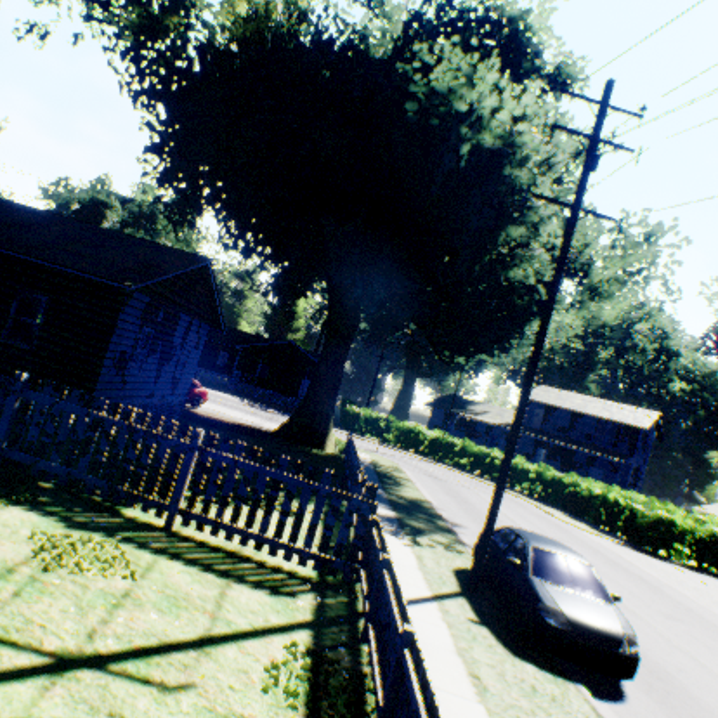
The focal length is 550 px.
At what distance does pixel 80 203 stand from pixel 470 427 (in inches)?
2230

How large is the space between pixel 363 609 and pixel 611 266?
80.6 feet

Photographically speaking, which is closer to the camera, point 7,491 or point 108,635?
point 108,635

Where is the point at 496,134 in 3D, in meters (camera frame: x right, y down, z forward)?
(5.23, -8.75, 21.95)

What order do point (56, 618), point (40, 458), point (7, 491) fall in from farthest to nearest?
point (40, 458), point (7, 491), point (56, 618)

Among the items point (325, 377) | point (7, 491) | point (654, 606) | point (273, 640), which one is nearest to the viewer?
point (273, 640)

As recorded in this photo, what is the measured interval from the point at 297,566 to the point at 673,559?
27691mm

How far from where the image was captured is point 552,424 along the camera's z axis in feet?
192

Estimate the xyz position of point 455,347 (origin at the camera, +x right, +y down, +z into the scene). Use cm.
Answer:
(528, -71, 3247)

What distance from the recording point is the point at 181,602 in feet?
25.1

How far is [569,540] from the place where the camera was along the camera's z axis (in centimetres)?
2603

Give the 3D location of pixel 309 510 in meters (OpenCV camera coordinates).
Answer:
(-1.45, 4.18, 15.53)

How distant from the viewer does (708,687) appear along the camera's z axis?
12.0 metres

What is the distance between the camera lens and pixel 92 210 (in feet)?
213

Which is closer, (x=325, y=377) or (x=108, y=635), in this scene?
(x=108, y=635)

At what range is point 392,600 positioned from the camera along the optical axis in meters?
7.32

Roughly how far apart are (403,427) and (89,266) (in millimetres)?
36908

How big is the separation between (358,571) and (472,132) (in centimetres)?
1526

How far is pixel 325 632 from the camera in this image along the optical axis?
8.36m

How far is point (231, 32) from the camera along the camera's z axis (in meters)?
18.4

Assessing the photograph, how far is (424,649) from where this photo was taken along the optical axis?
8759mm

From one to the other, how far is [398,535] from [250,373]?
4854 centimetres

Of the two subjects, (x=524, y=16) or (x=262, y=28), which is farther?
(x=524, y=16)
